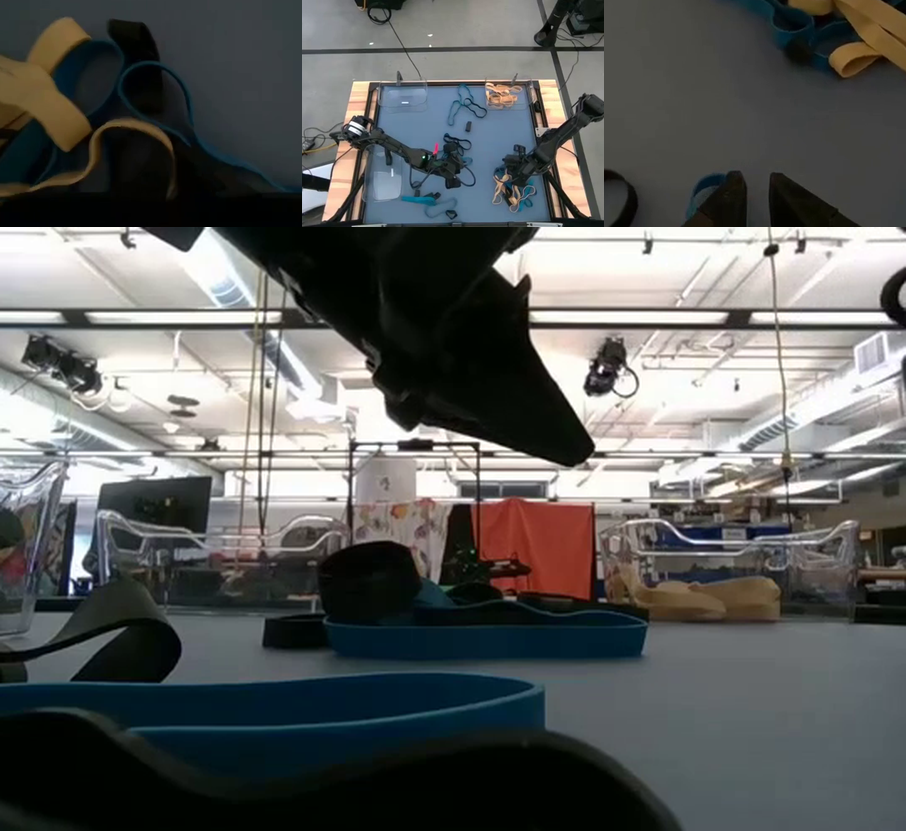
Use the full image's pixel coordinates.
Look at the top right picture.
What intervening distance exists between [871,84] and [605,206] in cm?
22.0

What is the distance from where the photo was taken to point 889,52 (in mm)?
246

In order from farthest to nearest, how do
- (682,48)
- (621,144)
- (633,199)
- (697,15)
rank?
(697,15) > (682,48) > (621,144) > (633,199)

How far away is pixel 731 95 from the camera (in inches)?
9.93

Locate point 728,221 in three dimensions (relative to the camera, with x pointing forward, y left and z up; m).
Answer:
(0.067, 0.006, -0.025)

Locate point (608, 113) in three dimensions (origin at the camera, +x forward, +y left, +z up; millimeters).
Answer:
(250, 125, 0)

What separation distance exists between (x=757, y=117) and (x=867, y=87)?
90 millimetres

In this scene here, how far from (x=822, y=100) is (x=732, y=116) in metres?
0.072

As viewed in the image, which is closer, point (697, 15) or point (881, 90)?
point (881, 90)

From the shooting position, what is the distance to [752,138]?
0.226m

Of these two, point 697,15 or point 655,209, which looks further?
point 697,15

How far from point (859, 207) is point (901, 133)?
65 millimetres

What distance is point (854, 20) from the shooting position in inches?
10.00

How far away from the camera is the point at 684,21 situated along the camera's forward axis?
313mm

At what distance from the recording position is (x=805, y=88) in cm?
25.2

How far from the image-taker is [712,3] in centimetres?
32.8

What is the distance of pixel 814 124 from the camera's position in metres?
0.230
